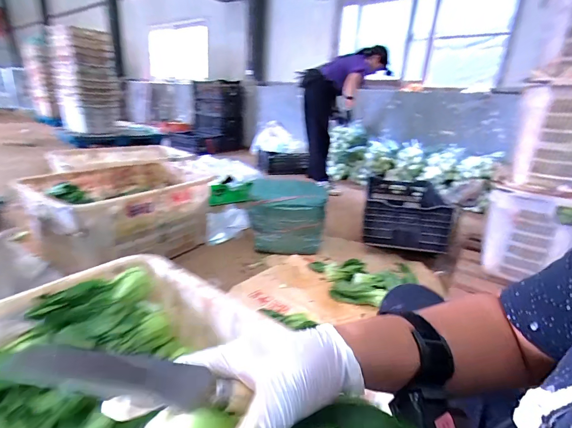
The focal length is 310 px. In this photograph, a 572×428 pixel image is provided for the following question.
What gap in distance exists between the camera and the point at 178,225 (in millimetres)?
1357

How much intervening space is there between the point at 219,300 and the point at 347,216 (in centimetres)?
169.1

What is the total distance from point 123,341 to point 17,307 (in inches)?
7.36

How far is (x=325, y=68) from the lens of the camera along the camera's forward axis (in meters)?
2.461

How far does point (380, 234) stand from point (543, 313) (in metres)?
1.220

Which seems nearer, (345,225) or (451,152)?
(345,225)

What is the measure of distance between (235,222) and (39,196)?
2.946ft

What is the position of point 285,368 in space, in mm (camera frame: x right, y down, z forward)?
(0, 102, 206)

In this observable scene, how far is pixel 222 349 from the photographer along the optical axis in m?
0.221

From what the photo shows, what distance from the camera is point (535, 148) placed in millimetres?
1011

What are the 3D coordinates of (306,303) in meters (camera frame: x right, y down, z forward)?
(0.077, 0.334, 1.165)

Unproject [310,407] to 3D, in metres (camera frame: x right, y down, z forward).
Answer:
(0.016, 0.123, 0.198)

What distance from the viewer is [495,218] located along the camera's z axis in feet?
3.886

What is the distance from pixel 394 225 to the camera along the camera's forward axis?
1.448 meters

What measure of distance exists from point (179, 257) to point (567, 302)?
129.7 cm

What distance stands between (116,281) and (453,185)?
7.946 ft

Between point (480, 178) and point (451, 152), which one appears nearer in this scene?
point (480, 178)

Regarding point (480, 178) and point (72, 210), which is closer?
point (72, 210)

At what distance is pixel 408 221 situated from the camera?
1436mm

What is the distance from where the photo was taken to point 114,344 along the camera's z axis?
22.87 inches

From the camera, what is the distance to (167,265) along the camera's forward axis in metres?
0.690

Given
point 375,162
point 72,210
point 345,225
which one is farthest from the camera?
point 375,162

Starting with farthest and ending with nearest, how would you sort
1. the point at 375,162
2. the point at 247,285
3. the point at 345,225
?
the point at 375,162
the point at 345,225
the point at 247,285
